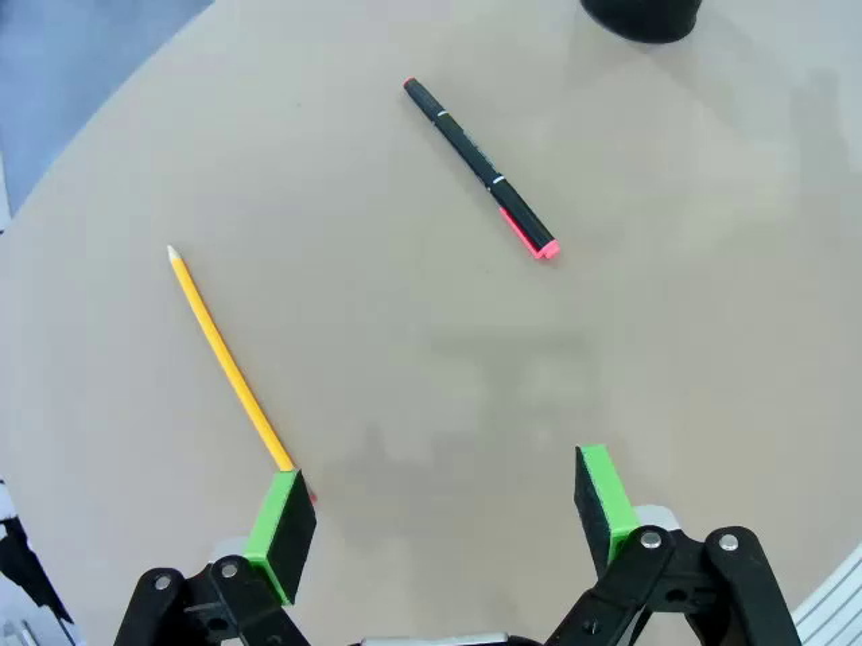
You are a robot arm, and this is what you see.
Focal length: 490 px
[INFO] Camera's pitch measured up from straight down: 11°
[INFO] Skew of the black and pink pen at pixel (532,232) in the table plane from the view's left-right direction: 55°
